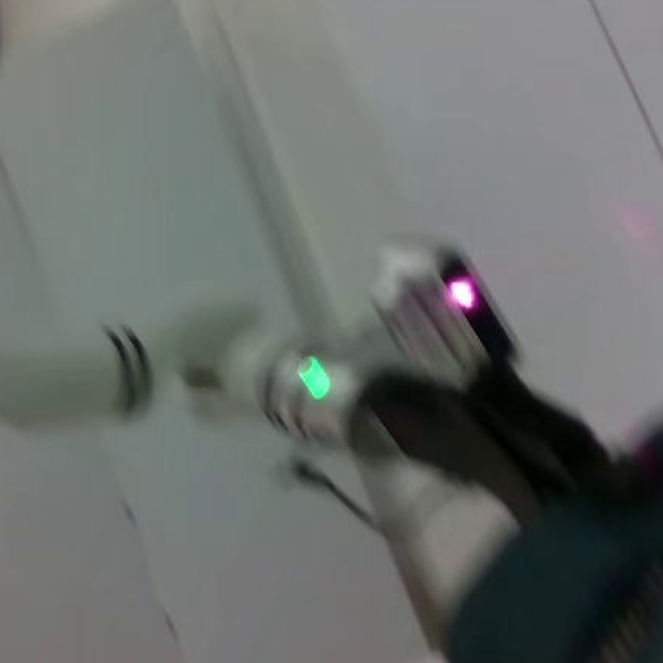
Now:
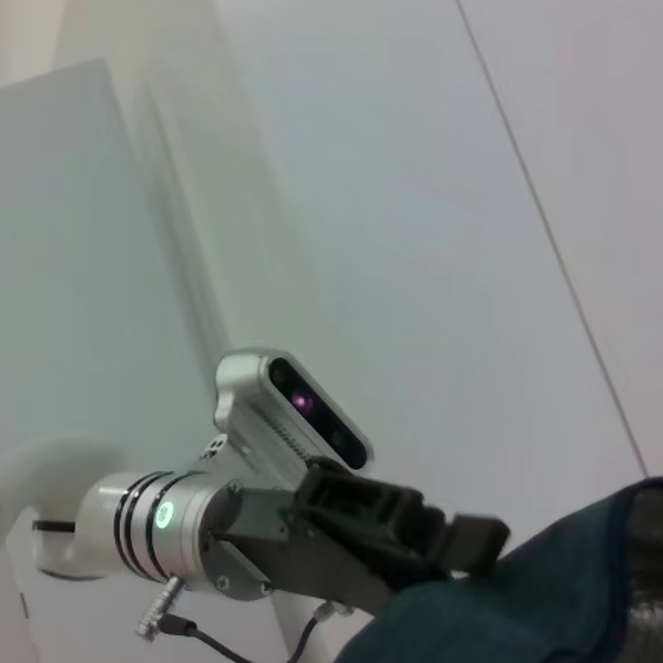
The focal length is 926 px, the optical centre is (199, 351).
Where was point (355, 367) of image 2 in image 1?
hidden
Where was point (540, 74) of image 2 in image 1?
out of view
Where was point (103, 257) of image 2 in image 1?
[181, 187]
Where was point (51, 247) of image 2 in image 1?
[129, 182]
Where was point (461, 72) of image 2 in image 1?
out of view
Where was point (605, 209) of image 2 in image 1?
out of view
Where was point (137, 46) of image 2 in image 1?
out of view
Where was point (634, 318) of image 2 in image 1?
out of view
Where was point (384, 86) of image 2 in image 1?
out of view
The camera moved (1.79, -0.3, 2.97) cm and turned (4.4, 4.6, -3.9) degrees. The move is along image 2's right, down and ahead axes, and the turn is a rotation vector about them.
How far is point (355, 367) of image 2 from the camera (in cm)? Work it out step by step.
Same point in image 1: hidden, so can't triangulate
Depth ≈ 98.4 cm
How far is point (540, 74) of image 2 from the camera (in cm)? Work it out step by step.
Same point in image 1: out of view, so can't triangulate
Depth ≈ 65.2 cm
